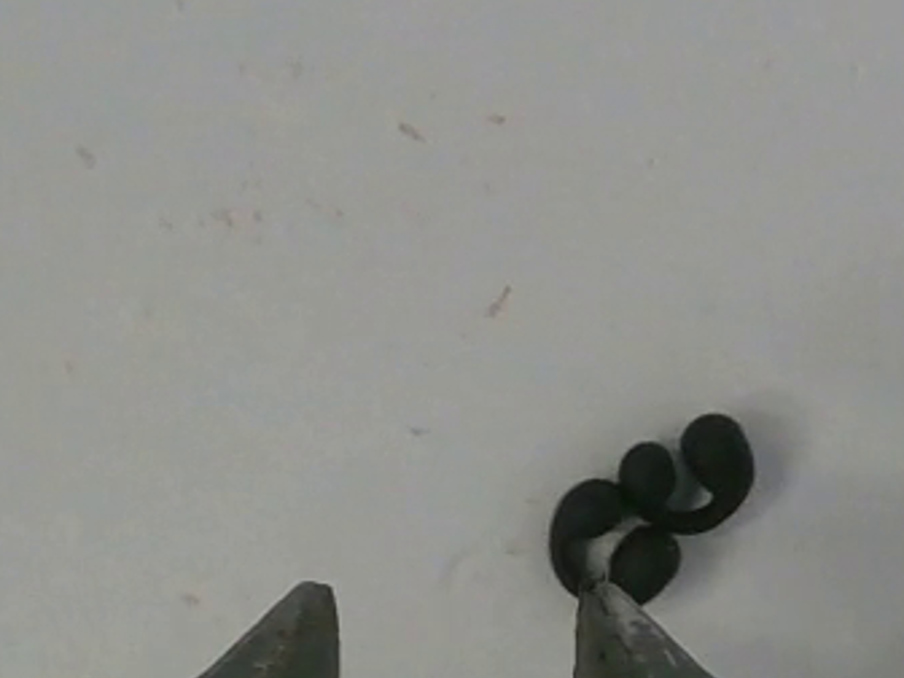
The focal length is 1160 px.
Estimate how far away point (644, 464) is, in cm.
23.0
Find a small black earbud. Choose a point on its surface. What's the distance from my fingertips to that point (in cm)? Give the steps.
Where the fingertips would meet: at (454, 609), depth: about 14.9 cm
Small black earbud: at (587, 512), depth: about 22.9 cm
Ahead = object depth - fingertip depth = 22.9 - 14.9 = 8.0 cm
Right of the fingertips: about 2.6 cm
Down from the fingertips: about -1.0 cm
Straight-line distance = sqrt(ahead^2 + right^2 + down^2) = sqrt(8.0^2 + 2.6^2 + (-1.0)^2) = 8.5 cm
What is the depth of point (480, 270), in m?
0.232
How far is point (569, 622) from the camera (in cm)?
23.6
